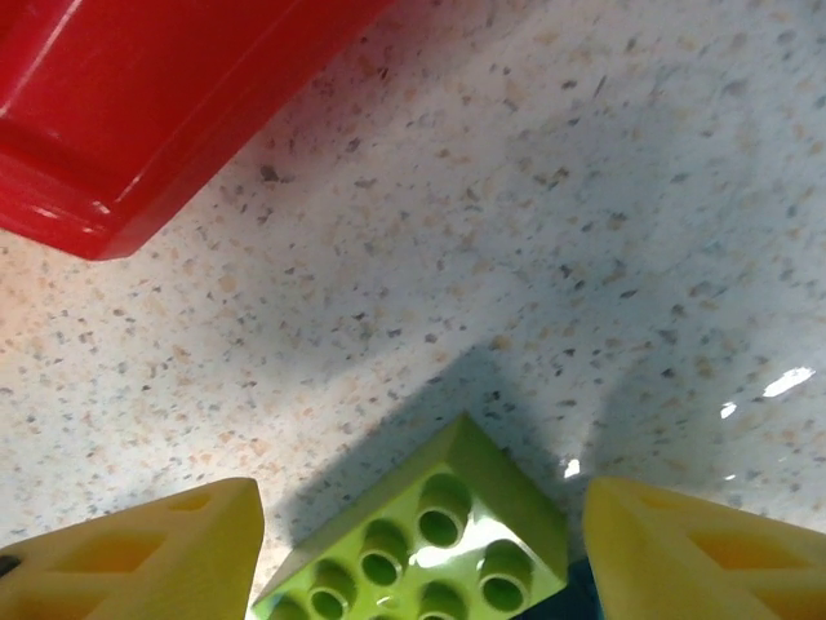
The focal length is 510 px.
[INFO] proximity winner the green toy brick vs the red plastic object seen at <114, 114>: The red plastic object.
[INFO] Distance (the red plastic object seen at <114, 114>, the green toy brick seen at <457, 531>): 83 millimeters.
